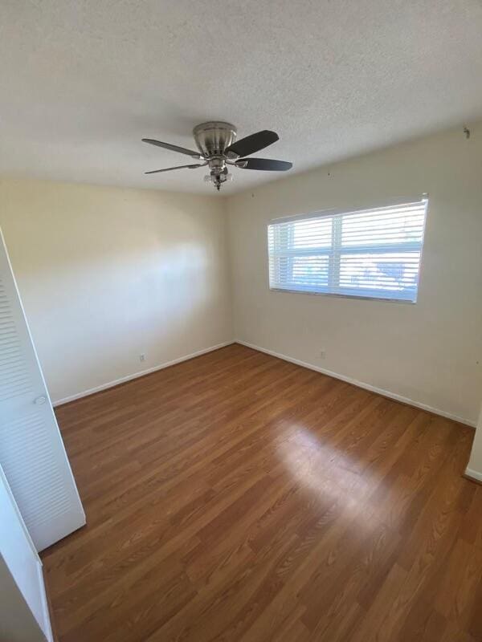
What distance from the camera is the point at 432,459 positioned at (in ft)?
6.06

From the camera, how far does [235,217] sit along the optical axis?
148 inches

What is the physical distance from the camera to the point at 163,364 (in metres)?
3.57

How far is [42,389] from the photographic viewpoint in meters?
1.27

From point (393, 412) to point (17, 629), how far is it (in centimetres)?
269

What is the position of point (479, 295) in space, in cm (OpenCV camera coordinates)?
(185, -20, 193)

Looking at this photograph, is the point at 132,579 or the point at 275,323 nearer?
the point at 132,579

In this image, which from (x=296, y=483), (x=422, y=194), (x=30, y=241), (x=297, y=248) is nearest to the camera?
(x=296, y=483)

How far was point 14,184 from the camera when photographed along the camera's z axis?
231 cm

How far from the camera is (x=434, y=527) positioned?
1.42m

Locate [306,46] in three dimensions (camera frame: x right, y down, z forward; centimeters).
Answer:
(27, -111, 101)

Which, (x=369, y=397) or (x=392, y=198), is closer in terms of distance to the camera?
(x=392, y=198)

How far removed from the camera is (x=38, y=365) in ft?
4.08

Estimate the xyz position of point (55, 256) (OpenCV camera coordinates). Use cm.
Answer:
(-192, -67, 258)

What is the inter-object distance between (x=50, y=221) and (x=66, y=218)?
15 centimetres

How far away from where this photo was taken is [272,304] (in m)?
3.56

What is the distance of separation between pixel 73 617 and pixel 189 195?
3849 millimetres

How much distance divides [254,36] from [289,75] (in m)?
0.30

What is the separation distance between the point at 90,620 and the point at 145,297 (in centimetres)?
278

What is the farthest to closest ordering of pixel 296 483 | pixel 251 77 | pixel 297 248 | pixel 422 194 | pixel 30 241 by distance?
pixel 297 248 > pixel 30 241 > pixel 422 194 > pixel 296 483 > pixel 251 77

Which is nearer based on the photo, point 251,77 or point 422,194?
point 251,77

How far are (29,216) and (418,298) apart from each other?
147 inches

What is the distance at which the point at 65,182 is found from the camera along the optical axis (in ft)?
8.31
